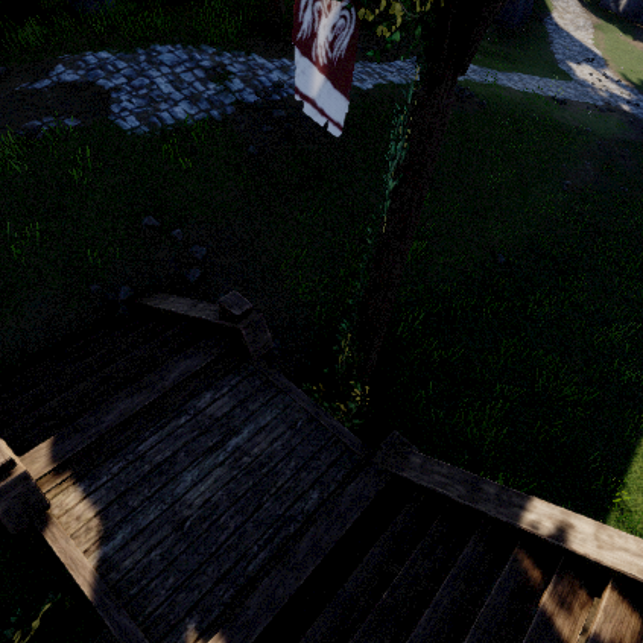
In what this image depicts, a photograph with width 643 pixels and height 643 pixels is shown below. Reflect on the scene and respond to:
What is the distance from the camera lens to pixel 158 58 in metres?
11.3

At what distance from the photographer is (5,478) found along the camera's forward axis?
15.7 feet

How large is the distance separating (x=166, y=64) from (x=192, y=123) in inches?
82.6

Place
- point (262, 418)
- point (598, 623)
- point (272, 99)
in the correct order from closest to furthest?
point (598, 623), point (262, 418), point (272, 99)

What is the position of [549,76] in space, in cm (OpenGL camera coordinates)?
(1135, 1219, -2304)

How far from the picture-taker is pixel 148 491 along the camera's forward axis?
17.5ft

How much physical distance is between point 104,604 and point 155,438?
5.45ft

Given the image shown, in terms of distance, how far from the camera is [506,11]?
27.4 metres

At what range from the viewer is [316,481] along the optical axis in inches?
220

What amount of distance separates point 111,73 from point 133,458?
9129mm

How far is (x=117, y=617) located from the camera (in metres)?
4.54

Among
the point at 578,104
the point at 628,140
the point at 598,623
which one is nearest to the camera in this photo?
the point at 598,623

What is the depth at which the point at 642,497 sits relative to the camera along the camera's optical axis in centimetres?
853

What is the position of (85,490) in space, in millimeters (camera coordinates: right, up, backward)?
(-2435, -1739, -5289)

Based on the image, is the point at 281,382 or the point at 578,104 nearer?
the point at 281,382

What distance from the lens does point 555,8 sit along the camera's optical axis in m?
31.9

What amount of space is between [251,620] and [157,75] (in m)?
10.9

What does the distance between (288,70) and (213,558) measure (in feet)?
37.1

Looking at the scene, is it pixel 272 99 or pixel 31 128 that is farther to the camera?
pixel 272 99

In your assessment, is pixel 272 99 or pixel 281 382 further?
pixel 272 99

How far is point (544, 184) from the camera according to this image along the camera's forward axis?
15.1 meters

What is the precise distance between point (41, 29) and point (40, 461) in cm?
1176

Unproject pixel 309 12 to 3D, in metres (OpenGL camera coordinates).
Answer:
(-0.09, 2.30, -3.52)
